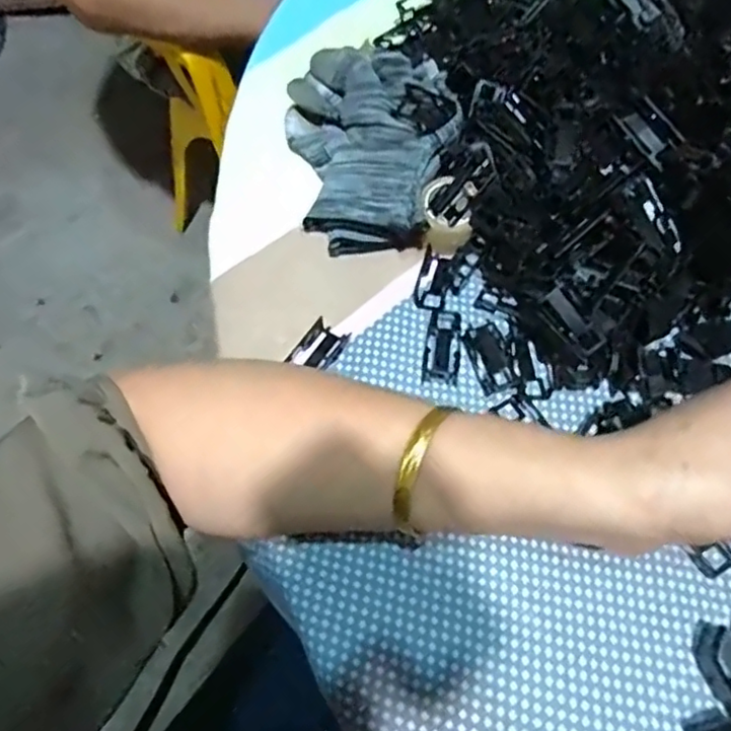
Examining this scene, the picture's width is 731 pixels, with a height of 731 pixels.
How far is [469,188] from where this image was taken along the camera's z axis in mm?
343

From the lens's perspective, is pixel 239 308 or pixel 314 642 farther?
pixel 239 308

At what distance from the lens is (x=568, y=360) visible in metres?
0.316

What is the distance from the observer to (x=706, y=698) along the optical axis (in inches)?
9.84

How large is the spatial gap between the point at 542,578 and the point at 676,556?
6.2 centimetres

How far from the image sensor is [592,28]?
0.358 metres

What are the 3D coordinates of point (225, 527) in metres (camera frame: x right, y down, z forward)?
(-0.061, 0.071, 0.273)

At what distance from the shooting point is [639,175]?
1.023 feet

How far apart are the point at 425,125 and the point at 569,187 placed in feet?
0.327

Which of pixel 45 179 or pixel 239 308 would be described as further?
pixel 45 179

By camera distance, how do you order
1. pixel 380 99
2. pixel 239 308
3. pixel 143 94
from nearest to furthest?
pixel 239 308 → pixel 380 99 → pixel 143 94

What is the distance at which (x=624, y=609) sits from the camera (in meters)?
0.268

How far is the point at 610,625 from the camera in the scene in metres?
0.265

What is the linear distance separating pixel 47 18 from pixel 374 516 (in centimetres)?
225.3

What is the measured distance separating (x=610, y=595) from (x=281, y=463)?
0.156 metres

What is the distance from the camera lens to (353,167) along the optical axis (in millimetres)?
375

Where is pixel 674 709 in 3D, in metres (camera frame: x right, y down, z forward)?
(0.126, 0.140, 0.249)

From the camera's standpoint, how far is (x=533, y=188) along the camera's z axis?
0.331 m

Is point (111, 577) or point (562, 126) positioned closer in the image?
point (111, 577)

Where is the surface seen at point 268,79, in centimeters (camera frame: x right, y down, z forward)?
(-7.1, -21.1, 46.7)

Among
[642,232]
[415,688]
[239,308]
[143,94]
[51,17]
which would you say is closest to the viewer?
[415,688]

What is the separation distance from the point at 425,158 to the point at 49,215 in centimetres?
153.5

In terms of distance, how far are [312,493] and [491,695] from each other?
4.39 inches
